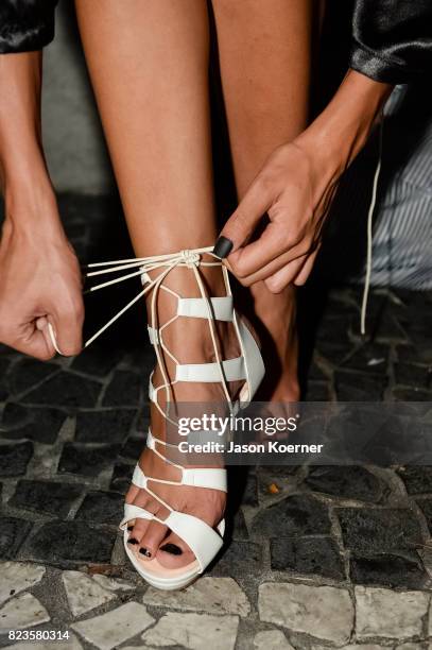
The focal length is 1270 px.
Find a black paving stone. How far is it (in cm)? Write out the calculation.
Pixel: (70, 544)
Endpoints: (26, 544), (113, 544)
Size in the image = 113 − 26 = 87 px
True size ≈ 6.7 cm
Depth = focal length × true size ÷ size in the image = 1270 × 6.7 ÷ 87 = 97.8 cm
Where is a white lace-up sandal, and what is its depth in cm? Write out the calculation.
Pixel: (185, 372)
Endpoints: (182, 585), (188, 251)
Size in the image = √((188 − 182)² + (585 − 251)²) = 334 px
True size ≈ 24.5 cm
Depth = focal length × true size ÷ size in the image = 1270 × 24.5 ÷ 334 = 93.2 cm
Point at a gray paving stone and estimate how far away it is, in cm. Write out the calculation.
Pixel: (203, 597)
Endpoints: (143, 597), (247, 599)
Size in the image = √((247 − 143)² + (599 − 597)²) = 104 px
True size ≈ 7.6 cm
Depth = focal length × true size ÷ size in the image = 1270 × 7.6 ÷ 104 = 92.8 cm
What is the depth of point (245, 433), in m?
1.075
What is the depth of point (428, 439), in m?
1.085
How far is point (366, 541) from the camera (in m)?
0.977
